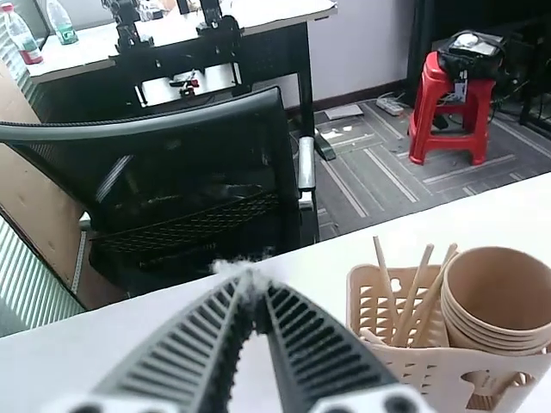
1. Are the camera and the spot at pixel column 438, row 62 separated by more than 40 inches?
Yes.
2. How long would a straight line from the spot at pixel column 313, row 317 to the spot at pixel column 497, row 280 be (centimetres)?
25.0 centimetres.
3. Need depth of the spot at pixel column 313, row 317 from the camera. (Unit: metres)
0.102 metres.
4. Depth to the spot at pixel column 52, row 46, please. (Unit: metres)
1.475 metres.
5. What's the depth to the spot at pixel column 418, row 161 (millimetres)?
1786 millimetres.
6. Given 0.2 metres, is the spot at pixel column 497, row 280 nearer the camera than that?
No.
